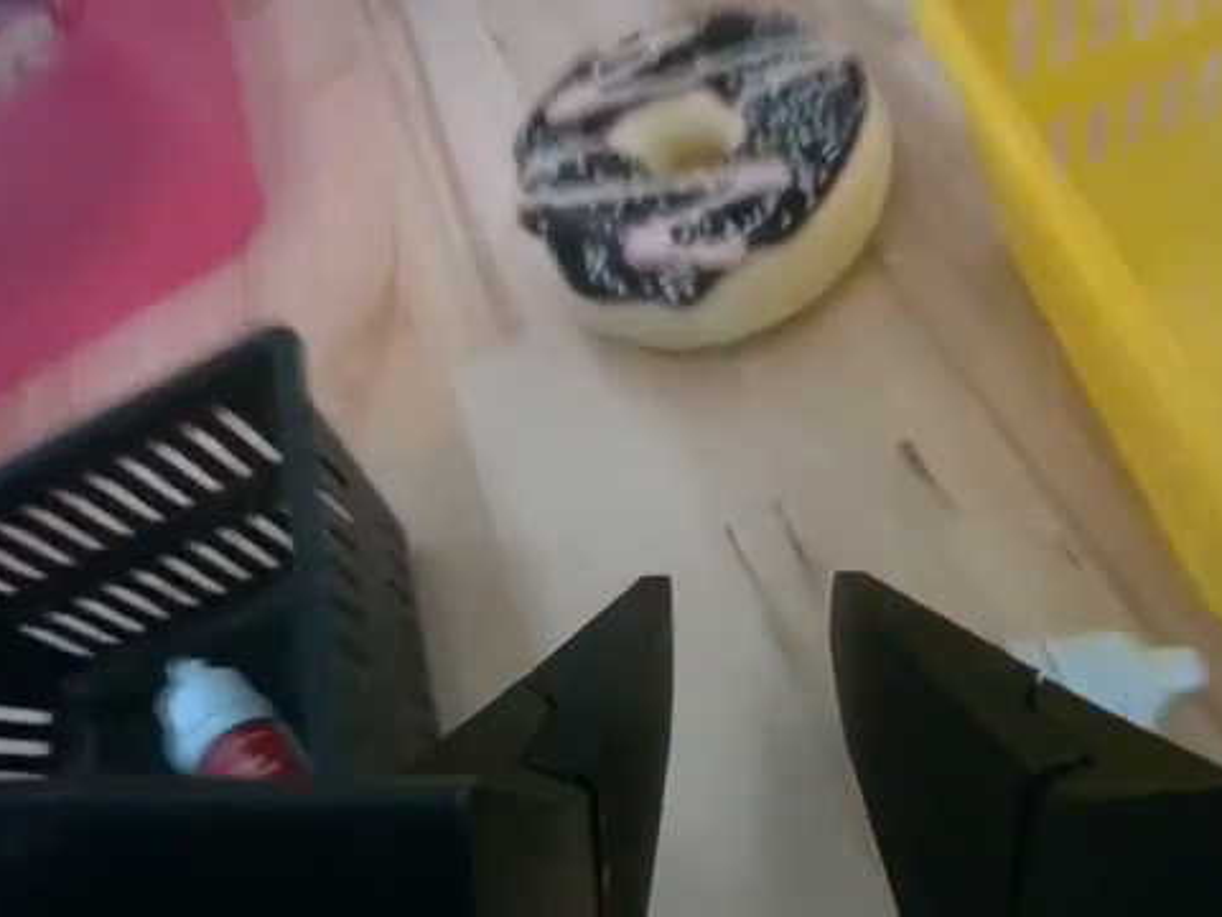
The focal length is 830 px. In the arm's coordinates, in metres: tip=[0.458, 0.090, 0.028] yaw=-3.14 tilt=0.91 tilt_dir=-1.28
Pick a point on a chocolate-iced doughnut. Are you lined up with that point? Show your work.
Chocolate-iced doughnut: at (706, 136)
Where the gripper would land, going straight down: (822, 681)
Error right in the picture ≈ -0.010 m
Error up in the picture ≈ 0.109 m
Picture right, in the arm's axes = (cos(yaw), sin(yaw)) = (cos(-3.14), sin(-3.14)) = (-1.000, -0.002)
Picture up, in the arm's axes = (-sin(yaw), cos(yaw)) = (0.002, -1.000)
Move = error right · picture right + error up · picture up = -0.010 · (-1.000, -0.002) + 0.109 · (0.002, -1.000) = (0.010, -0.109) m
Goal = tip + move = (0.458, 0.090) + (0.010, -0.109) = (0.468, -0.019) m
Length of the move = √(0.010² + (-0.109)²) = 0.109 m
Lined up (within 0.02 m)? 0.109 ≥ 0.02, so no
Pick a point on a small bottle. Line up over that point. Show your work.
Small bottle: at (230, 739)
Where the gripper would land, going straight down: (822, 681)
Error right in the picture ≈ -0.103 m
Error up in the picture ≈ -0.009 m
Picture right, in the arm's axes = (cos(yaw), sin(yaw)) = (cos(-3.14), sin(-3.14)) = (-1.000, -0.002)
Picture up, in the arm's axes = (-sin(yaw), cos(yaw)) = (0.002, -1.000)
Move = error right · picture right + error up · picture up = -0.103 · (-1.000, -0.002) + (-0.009) · (0.002, -1.000) = (0.103, 0.009) m
Goal = tip + move = (0.458, 0.090) + (0.103, 0.009) = (0.561, 0.099) m
Length of the move = √(0.103² + 0.009²) = 0.103 m
Lined up before the move (within 0.02 m)? 0.103 ≥ 0.02, so no
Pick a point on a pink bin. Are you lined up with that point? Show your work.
Pink bin: at (82, 202)
Where the gripper would land, going straight down: (822, 681)
Error right in the picture ≈ -0.223 m
Error up in the picture ≈ 0.166 m
Picture right, in the arm's axes = (cos(yaw), sin(yaw)) = (cos(-3.14), sin(-3.14)) = (-1.000, -0.002)
Picture up, in the arm's axes = (-sin(yaw), cos(yaw)) = (0.002, -1.000)
Move = error right · picture right + error up · picture up = -0.223 · (-1.000, -0.002) + 0.166 · (0.002, -1.000) = (0.223, -0.166) m
Goal = tip + move = (0.458, 0.090) + (0.223, -0.166) = (0.681, -0.076) m
Length of the move = √(0.223² + (-0.166)²) = 0.278 m
Lined up (within 0.02 m)? 0.278 ≥ 0.02, so no
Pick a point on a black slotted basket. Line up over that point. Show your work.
Black slotted basket: at (184, 533)
Where the gripper would land, going straight down: (822, 681)
Error right in the picture ≈ -0.119 m
Error up in the picture ≈ 0.030 m
Picture right, in the arm's axes = (cos(yaw), sin(yaw)) = (cos(-3.14), sin(-3.14)) = (-1.000, -0.002)
Picture up, in the arm's axes = (-sin(yaw), cos(yaw)) = (0.002, -1.000)
Move = error right · picture right + error up · picture up = -0.119 · (-1.000, -0.002) + 0.030 · (0.002, -1.000) = (0.119, -0.030) m
Goal = tip + move = (0.458, 0.090) + (0.119, -0.030) = (0.577, 0.060) m
Length of the move = √(0.119² + (-0.030)²) = 0.123 m
Lined up before the move (within 0.02 m)? 0.123 ≥ 0.02, so no
